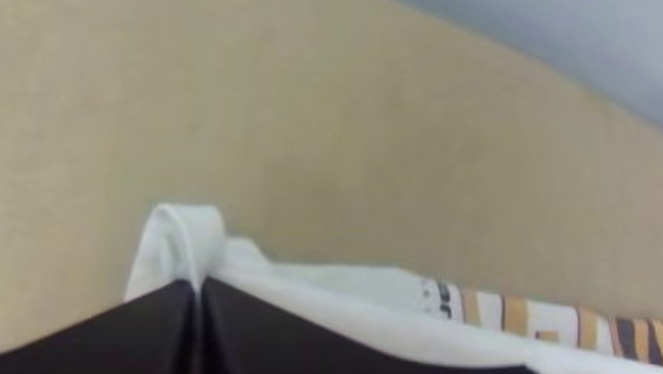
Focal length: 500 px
For my depth test, please say which of the spot at x=323, y=239 and the spot at x=618, y=89 is the farther object. Answer: The more distant is the spot at x=618, y=89.
What's the range from the camera to the spot at x=187, y=74? Answer: That's 252 millimetres.
Which is farther out, the spot at x=414, y=237 or the spot at x=598, y=286? Answer: The spot at x=598, y=286 is further away.
Which of the spot at x=591, y=290 and the spot at x=44, y=141 is at the front, depth-wise? Answer: the spot at x=44, y=141
